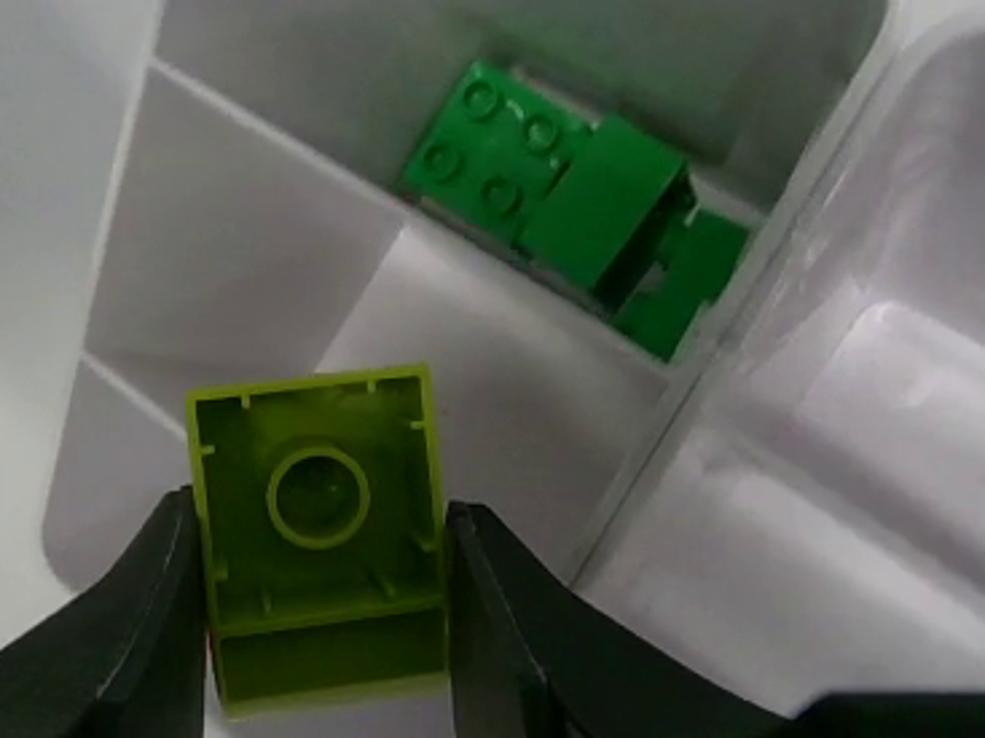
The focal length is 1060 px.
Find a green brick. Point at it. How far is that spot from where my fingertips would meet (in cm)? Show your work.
Where the fingertips would meet: pixel (335, 523), depth ≈ 14.9 cm
Green brick: pixel (315, 470), depth ≈ 13.8 cm
Ahead = object depth − fingertip depth = 13.8 − 14.9 = -1.1 cm
Right of the fingertips ≈ -0.2 cm
Down from the fingertips ≈ -0.8 cm
Distance = √(ahead² + right² + down²) = √((-1.1)² + (-0.2)² + (-0.8)²) = 1.4 cm
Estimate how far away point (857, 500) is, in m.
0.22
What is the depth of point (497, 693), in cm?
9.9
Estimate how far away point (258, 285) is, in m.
0.22
